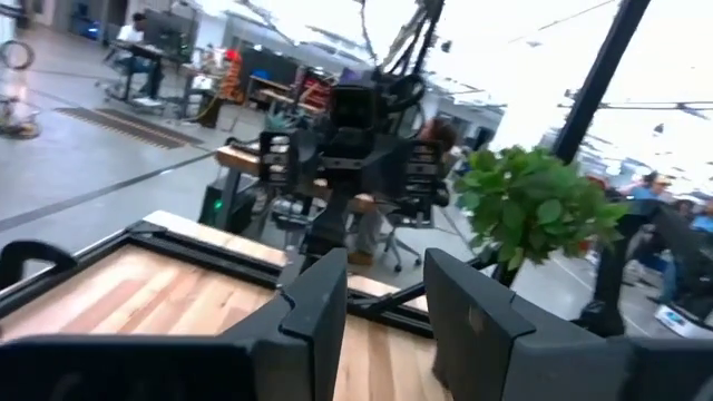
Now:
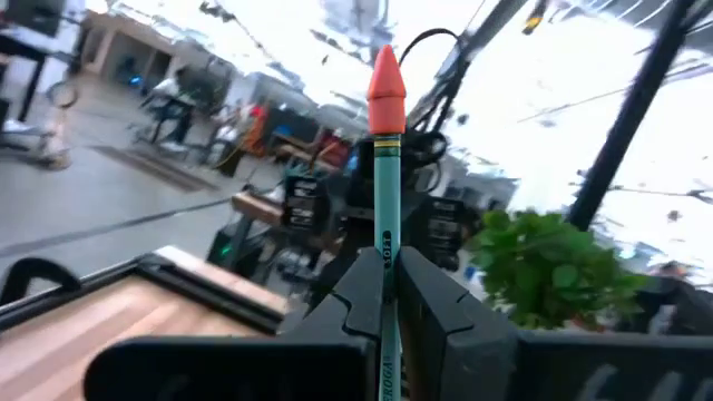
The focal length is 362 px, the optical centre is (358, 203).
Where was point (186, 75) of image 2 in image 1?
[148, 20]
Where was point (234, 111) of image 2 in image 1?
[207, 57]
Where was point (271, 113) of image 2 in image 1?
[246, 55]
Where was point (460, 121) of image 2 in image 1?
[444, 48]
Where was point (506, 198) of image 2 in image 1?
[494, 126]
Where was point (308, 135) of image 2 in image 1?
[287, 76]
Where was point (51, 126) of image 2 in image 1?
[12, 91]
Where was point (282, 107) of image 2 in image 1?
[257, 47]
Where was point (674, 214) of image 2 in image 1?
[660, 127]
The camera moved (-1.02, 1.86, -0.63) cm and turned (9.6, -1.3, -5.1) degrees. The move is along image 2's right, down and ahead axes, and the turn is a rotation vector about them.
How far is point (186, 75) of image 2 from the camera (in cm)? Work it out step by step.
Same point in image 1: (148, 20)
Lens distortion: small
Without the rotation = (148, 20) rotated by (-9.6, 1.3, 5.1) degrees = (186, 77)
Shift in y = 77 - 75 = 2 px, too small to triangulate
Estimated depth ≈ 553.8 cm
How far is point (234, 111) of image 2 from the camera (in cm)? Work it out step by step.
Same point in image 1: (207, 57)
Lens distortion: small
Without the rotation = (207, 57) rotated by (-9.6, 1.3, 5.1) degrees = (234, 113)
Shift in y = 113 - 111 = 2 px, too small to triangulate
Estimated depth ≈ 555.6 cm
